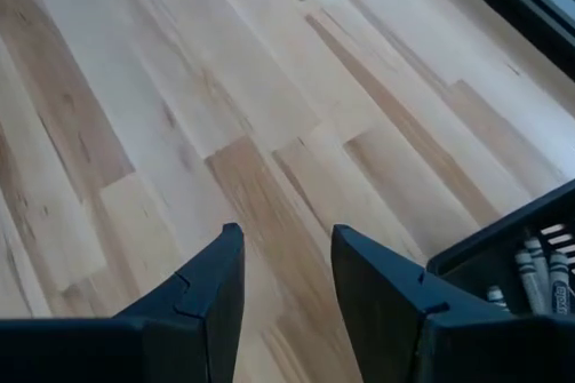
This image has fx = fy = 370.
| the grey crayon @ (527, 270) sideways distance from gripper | Right: 156 mm. |
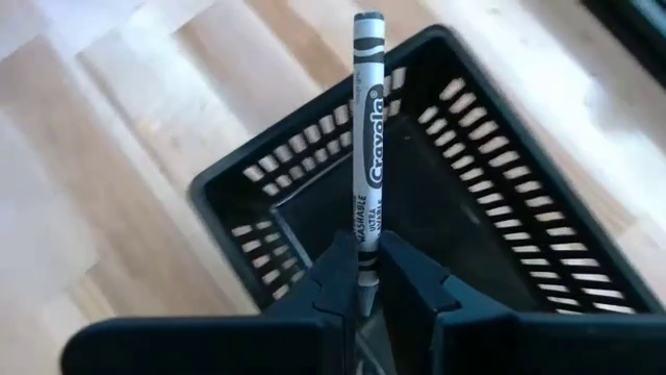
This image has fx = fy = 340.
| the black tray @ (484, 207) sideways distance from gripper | Right: 59 mm. |
